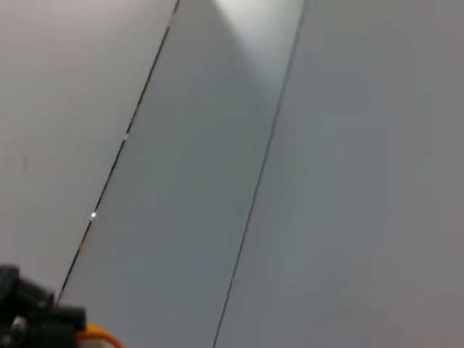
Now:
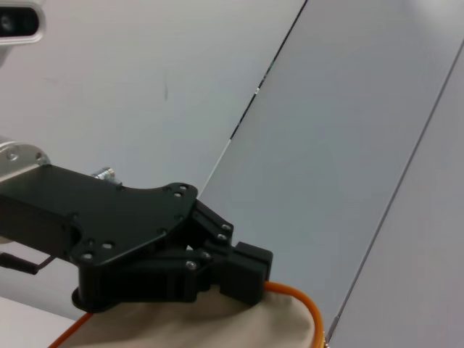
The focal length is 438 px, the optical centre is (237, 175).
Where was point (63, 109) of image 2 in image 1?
out of view
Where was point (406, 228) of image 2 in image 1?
[259, 254]
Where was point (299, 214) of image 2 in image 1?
[172, 258]
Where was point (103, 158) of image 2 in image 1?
out of view
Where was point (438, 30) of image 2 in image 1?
[262, 81]
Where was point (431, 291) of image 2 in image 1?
[283, 305]
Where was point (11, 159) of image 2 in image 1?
out of view
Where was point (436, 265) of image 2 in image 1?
[284, 282]
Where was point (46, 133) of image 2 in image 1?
out of view
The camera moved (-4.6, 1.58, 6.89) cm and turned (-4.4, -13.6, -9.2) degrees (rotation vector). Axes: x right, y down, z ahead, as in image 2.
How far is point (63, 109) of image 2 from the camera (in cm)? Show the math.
Same point in image 1: out of view, so can't triangulate
Depth by eye: about 73.2 cm
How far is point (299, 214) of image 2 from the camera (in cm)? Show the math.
Same point in image 1: (172, 258)
Lens distortion: small
Without the rotation = (172, 258) rotated by (4.4, 13.6, 9.2) degrees = (267, 220)
Parallax in x = 267 - 299 = -32 px
Pixels from centre = 267 - 237 = 30 px
Depth = (focal length * move right - pixels from centre * move ahead) / parallax = (438 * (-4.6) - 30 * 6.89) / (-32) = (-2014.8 - 206.7) / (-32) = -2221.5 / (-32) = 69.4 cm
